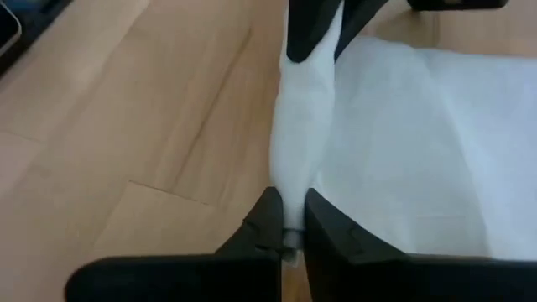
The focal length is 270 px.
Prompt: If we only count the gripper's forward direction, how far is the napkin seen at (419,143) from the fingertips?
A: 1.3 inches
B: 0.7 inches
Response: A

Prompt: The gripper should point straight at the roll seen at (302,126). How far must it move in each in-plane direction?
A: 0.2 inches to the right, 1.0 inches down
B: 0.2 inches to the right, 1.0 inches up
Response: B

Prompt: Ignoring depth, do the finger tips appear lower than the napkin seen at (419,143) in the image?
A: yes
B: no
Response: A

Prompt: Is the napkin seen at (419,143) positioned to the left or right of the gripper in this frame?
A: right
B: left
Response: A

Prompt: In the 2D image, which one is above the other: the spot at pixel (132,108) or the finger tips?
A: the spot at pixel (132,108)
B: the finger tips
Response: A

